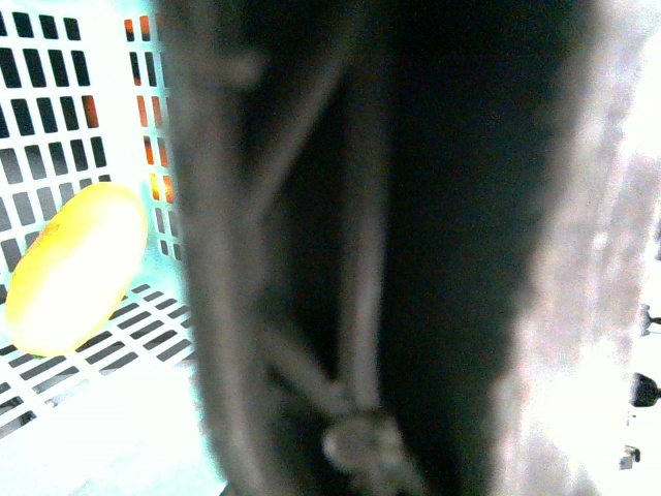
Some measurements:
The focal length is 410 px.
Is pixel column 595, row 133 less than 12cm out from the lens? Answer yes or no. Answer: Yes.
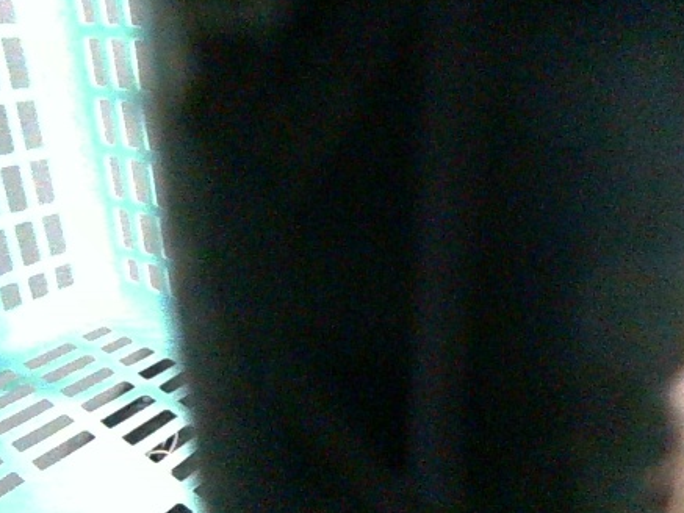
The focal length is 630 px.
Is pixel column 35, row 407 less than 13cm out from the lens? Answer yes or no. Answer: No.
